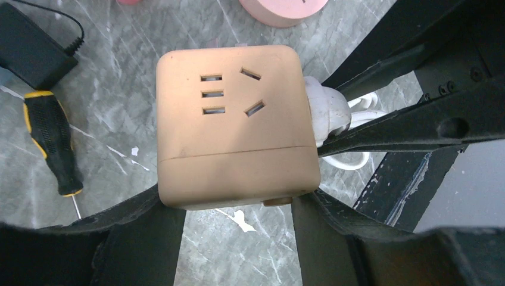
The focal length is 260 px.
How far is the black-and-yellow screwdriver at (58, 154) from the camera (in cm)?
20.1
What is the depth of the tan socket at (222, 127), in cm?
9.3
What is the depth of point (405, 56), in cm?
11.1
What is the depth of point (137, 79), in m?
0.226
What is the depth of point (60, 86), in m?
0.208
